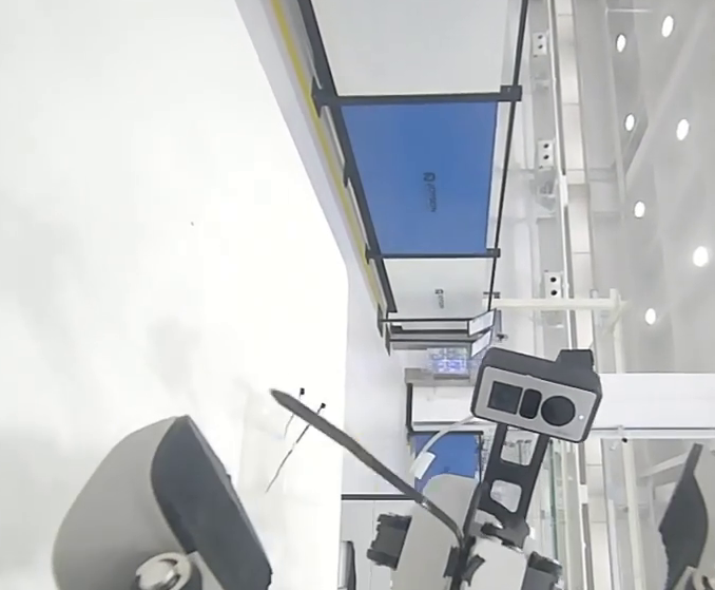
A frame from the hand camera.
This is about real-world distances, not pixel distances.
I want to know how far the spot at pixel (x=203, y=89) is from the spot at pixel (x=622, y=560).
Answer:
4.96 m.
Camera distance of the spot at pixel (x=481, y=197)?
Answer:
3.12 m.
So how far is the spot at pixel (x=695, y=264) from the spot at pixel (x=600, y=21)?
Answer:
3.13 m.
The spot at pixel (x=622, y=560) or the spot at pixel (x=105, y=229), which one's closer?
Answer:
The spot at pixel (x=105, y=229).
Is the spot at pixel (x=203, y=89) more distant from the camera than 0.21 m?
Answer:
Yes.
